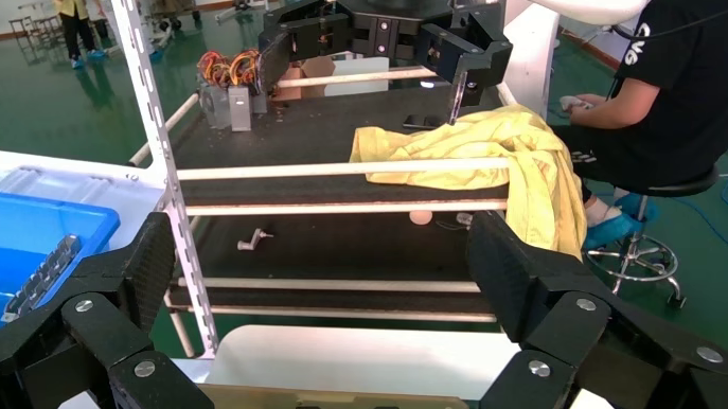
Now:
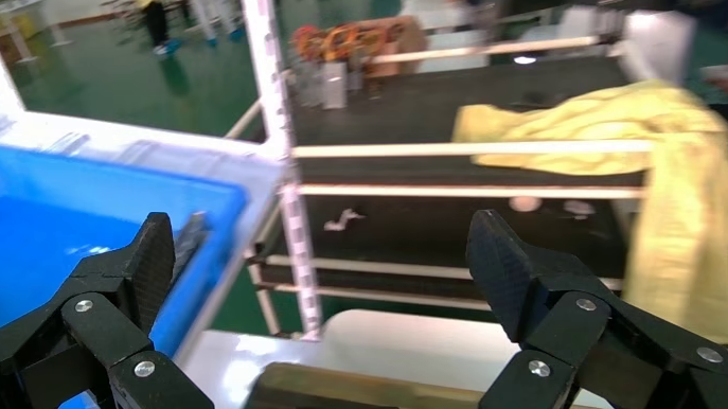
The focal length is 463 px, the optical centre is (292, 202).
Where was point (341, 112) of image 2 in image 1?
[247, 135]
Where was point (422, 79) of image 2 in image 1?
[325, 103]
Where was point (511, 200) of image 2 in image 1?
[410, 214]
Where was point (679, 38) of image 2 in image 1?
[544, 68]
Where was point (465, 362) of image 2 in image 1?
[347, 366]
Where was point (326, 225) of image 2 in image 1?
[238, 245]
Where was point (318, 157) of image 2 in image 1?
[222, 178]
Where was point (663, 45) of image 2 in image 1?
[532, 73]
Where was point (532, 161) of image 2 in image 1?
[415, 178]
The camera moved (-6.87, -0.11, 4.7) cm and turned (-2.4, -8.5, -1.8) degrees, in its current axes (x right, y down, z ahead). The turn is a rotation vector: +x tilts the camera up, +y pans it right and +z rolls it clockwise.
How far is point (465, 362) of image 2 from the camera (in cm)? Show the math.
Same point in image 1: (347, 366)
Lens distortion: small
Corrected for the turn = (347, 366) rotated by (2.4, 8.5, 1.8) degrees = (412, 351)
Parallax in x = 412 - 465 = -53 px
Pixels from centre = 412 - 292 = 120 px
Depth = (focal length · move right - pixels from centre · move ahead) / parallax = (463 · (-6.87) - 120 · 4.7) / (-53) = (-3180.81 - 564) / (-53) = -3744.81 / (-53) = 70.7 cm
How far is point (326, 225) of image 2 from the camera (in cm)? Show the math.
Same point in image 1: (238, 245)
Lens distortion: small
Corrected for the turn = (238, 245) rotated by (2.4, 8.5, 1.8) degrees = (306, 225)
Parallax in x = 306 - 326 = -20 px
Pixels from centre = 306 - 292 = 14 px
Depth = (focal length · move right - pixels from centre · move ahead) / parallax = (463 · (-6.87) - 14 · 4.7) / (-20) = (-3180.81 - 65.8) / (-20) = -3246.61 / (-20) = 162.3 cm
